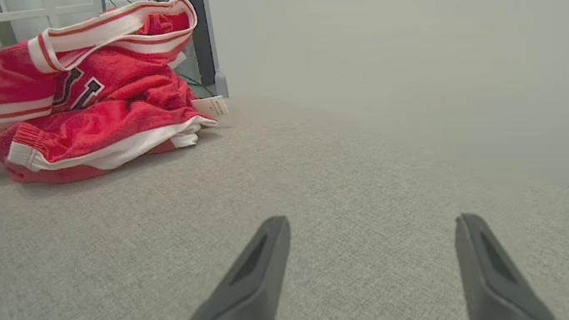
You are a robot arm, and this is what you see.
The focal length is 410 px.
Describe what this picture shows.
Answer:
A crumpled red and white piece of clothing lies on a light grey surface at the left, with two gripper fingers reaching in from the bottom edge.
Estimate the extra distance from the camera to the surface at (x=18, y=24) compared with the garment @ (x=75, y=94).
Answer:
218.1cm.
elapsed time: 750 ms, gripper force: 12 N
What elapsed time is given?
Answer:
The elapsed time given is 750 ms.
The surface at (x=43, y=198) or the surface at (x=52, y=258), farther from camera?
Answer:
The surface at (x=43, y=198) is deeper.
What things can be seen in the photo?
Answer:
Red and white clothing, grey surface, pale wall, two gripper fingers
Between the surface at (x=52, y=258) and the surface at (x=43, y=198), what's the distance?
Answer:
That's roughly 9.0cm.
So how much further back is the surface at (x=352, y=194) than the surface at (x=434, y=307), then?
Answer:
I'd say 10.9cm.
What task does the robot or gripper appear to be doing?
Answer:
Possibly picking up or folding clothing
